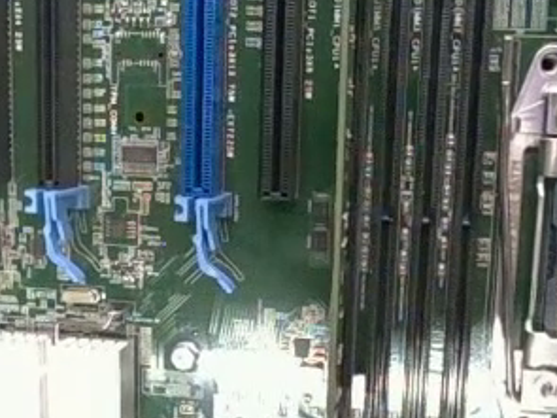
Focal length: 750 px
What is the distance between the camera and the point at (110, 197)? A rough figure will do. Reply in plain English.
21 centimetres, roughly.
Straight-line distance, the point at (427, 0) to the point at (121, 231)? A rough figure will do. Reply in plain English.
Roughly 10 centimetres in a straight line.
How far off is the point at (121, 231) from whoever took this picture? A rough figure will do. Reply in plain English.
Roughly 21 centimetres.
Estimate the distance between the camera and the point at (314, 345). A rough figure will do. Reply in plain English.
Approximately 20 centimetres.
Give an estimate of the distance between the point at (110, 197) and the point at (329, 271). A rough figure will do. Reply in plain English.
That's roughly 6 centimetres.
